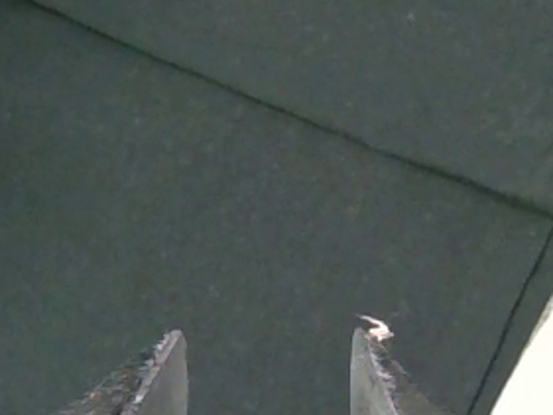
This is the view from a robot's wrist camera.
Prompt: Of the two, the point at (75, 48) and the point at (467, 201), which is closest to the camera?
A: the point at (75, 48) B: the point at (467, 201)
Response: B

Prompt: Estimate the camera's range to the point at (89, 327).
A: 22.0 centimeters B: 34.5 centimeters
Response: B

Prompt: How far away does the point at (485, 67) sit from the point where this was shot?
A: 31.8 centimeters B: 17.4 centimeters
Response: A

Prompt: Please report the distance between the lens and the point at (315, 390).
A: 43.8 centimeters B: 86.6 centimeters C: 61.6 centimeters D: 31.2 centimeters
Response: D

Prompt: Camera-to-point at (211, 158) range?
A: 55.9 centimeters B: 34.6 centimeters C: 21.4 centimeters
Response: B

Prompt: The point at (485, 67) to the point at (315, 390), how far?
A: 10.1 centimeters B: 14.8 centimeters
Response: B

Prompt: Distance from the point at (211, 158) to the point at (467, 201)?
A: 7.4 centimeters B: 11.3 centimeters
Response: B

